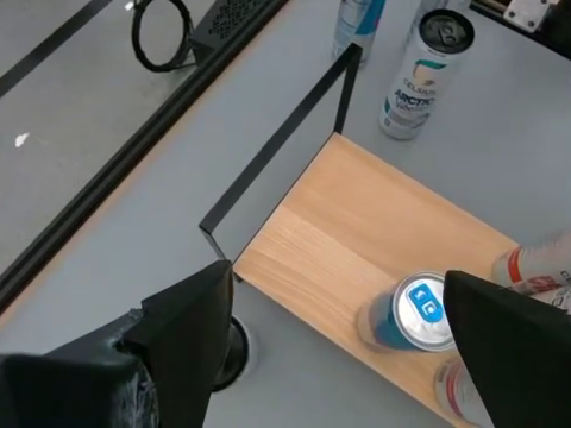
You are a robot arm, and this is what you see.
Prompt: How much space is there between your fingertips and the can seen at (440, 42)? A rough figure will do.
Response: approximately 0.33 meters

